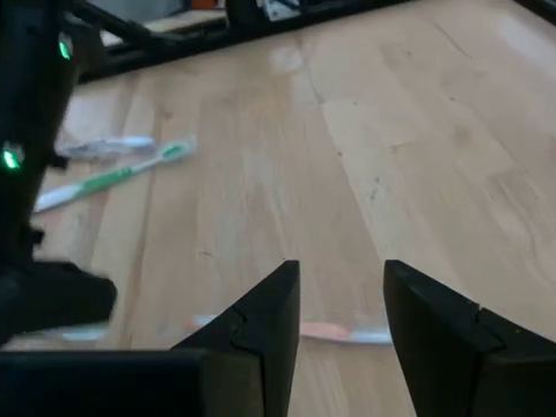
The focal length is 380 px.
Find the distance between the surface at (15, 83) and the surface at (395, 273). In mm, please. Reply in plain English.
The distance separating the surface at (15, 83) and the surface at (395, 273) is roughly 179 millimetres.
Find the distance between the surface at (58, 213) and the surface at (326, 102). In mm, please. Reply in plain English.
The distance separating the surface at (58, 213) and the surface at (326, 102) is roughly 303 millimetres.
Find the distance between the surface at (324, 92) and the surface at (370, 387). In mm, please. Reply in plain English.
The distance separating the surface at (324, 92) and the surface at (370, 387) is roughly 326 millimetres.
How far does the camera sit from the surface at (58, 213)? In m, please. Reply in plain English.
The estimated depth of the surface at (58, 213) from the camera is 0.392 metres.
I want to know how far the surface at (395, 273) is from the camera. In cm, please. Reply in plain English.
The depth of the surface at (395, 273) is 9.3 centimetres.
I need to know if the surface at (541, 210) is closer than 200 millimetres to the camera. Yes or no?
No.
